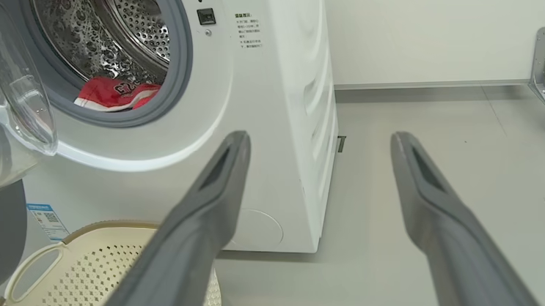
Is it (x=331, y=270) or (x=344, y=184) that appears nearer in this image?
(x=331, y=270)

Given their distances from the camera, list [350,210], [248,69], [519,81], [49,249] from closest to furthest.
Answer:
[248,69]
[49,249]
[350,210]
[519,81]

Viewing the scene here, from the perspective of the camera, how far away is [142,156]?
0.65 metres

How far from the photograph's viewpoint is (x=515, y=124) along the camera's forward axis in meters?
0.96

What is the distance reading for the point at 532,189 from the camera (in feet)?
2.47

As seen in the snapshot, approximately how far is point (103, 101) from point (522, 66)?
108.0 centimetres

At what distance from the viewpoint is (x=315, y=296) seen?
2.094 feet

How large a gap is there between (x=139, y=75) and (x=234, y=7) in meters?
0.34

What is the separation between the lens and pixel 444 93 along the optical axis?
3.863 feet

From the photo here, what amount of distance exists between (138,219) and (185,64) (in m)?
0.34

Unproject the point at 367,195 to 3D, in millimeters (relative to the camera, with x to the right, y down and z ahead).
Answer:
(220, 98, 830)

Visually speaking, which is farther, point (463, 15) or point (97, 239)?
point (463, 15)

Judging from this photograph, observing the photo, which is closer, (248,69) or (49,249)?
(248,69)

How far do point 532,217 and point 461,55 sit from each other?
522 millimetres

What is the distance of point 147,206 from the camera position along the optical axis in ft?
2.28

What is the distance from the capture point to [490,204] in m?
0.74

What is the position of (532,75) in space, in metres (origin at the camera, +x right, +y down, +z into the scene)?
(0.759, -0.229, 0.980)

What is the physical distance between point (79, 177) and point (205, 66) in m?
0.35

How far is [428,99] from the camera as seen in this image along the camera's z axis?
1.16 m

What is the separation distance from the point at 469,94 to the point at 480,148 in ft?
1.04

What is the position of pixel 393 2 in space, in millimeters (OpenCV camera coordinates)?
(331, -417, 954)

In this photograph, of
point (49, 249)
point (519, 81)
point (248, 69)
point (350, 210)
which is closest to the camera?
point (248, 69)

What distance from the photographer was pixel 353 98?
1.24m
